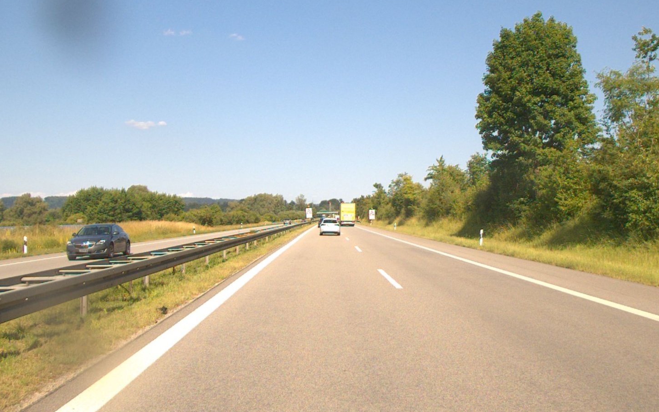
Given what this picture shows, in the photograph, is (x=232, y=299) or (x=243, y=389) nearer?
(x=243, y=389)

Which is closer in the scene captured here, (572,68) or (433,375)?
(433,375)

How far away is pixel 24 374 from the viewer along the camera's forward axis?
6.96 meters

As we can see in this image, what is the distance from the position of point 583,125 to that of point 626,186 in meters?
16.3

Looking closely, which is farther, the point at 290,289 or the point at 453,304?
the point at 290,289

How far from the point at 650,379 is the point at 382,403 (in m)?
2.78

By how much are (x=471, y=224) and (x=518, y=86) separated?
18.0 m

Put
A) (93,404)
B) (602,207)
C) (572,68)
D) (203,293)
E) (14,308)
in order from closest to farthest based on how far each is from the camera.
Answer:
(93,404) → (14,308) → (203,293) → (602,207) → (572,68)

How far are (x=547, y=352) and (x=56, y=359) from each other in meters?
5.40

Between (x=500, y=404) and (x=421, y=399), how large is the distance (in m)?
0.65

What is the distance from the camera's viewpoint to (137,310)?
11.4m

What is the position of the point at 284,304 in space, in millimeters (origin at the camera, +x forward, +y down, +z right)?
(12778, 1629, -788)

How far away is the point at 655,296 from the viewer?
1446 cm

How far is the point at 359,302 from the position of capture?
13.2m

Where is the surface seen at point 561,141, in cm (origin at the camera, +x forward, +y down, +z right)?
(4507, -378, 1426)

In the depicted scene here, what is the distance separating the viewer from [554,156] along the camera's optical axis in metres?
40.0

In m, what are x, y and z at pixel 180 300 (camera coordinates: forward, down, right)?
(13.06, 1.59, -2.64)

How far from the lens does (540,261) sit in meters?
25.9

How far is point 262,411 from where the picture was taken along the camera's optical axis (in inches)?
231

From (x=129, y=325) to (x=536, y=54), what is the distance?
3949cm

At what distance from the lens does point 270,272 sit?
19.8 m

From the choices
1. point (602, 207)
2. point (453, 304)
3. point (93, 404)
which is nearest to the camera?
point (93, 404)

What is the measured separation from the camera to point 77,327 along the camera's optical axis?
9.75 m
